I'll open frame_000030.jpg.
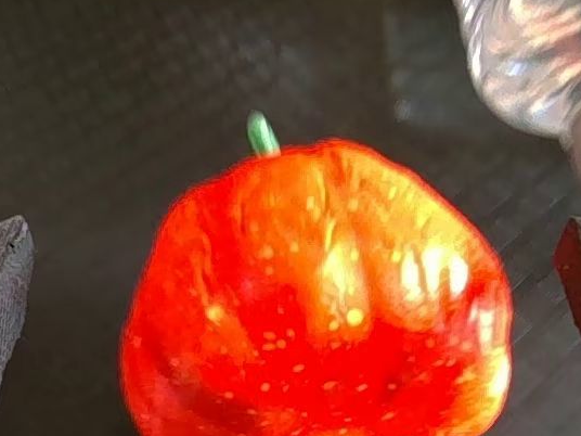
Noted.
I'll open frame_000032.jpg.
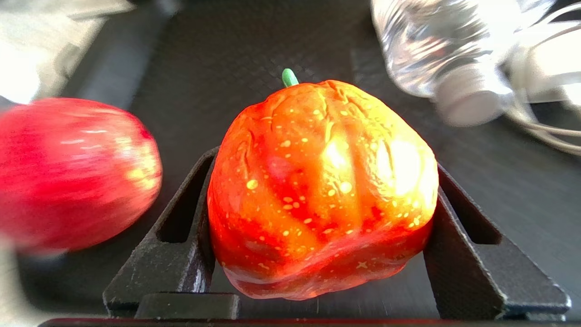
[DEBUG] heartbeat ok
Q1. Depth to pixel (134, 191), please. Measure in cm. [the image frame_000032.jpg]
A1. Pixel (134, 191) sits about 15.5 centimeters away.

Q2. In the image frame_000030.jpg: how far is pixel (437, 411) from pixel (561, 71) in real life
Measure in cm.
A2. About 11.3 centimeters.

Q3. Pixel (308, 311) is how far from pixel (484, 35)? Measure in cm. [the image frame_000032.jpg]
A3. Roughly 17.0 centimeters in a straight line.

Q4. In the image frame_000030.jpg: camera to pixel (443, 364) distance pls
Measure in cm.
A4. Maybe 11.3 centimeters.

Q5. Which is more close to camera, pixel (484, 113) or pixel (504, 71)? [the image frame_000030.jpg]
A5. pixel (504, 71)

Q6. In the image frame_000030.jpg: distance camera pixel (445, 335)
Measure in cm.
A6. It's about 11.1 centimeters away.

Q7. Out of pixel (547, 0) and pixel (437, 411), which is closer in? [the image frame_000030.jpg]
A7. Pixel (437, 411) is closest.

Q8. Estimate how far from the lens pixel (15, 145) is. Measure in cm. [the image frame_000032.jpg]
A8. Around 12.9 centimeters.

